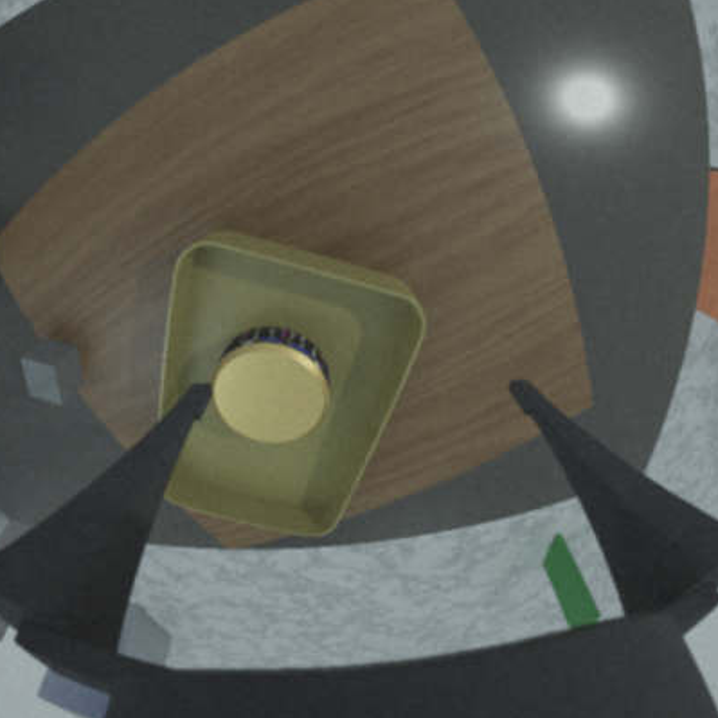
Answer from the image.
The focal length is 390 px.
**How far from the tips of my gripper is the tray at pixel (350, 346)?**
About 161 mm straight-line.

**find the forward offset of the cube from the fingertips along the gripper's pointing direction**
Close to 111 mm.

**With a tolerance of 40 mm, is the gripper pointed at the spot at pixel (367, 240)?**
yep

